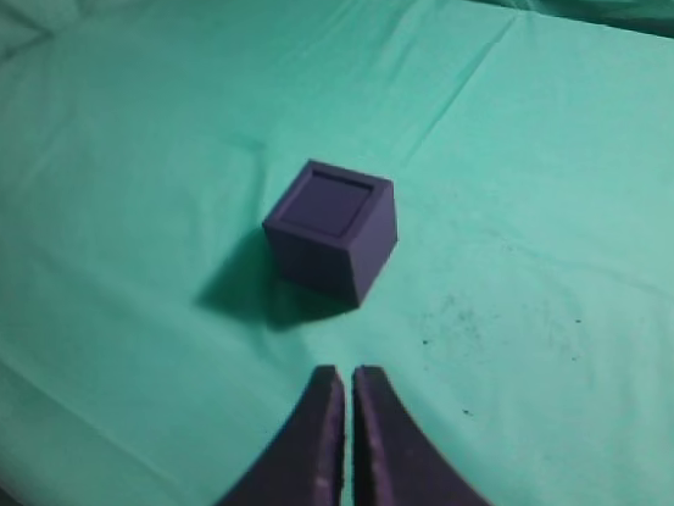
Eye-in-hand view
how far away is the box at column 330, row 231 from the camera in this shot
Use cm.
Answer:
46.0
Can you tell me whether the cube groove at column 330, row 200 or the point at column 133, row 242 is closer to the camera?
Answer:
cube groove at column 330, row 200
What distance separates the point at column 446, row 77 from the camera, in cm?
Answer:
69.3
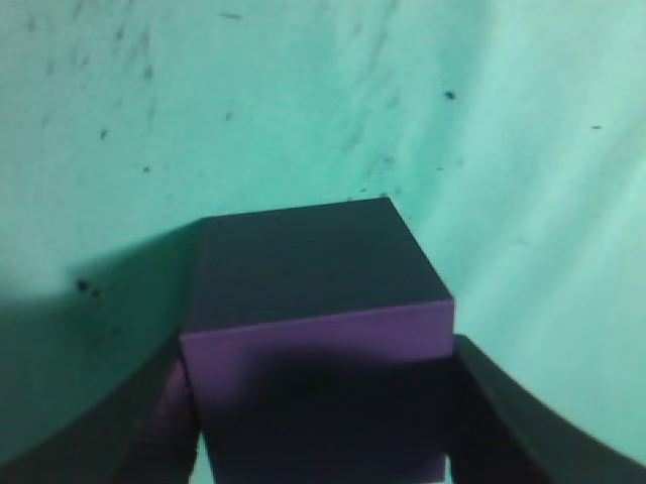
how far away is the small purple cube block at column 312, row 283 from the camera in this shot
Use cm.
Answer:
11.0
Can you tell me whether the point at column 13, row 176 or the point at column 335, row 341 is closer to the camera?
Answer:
point at column 335, row 341
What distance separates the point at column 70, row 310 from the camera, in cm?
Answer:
15.6
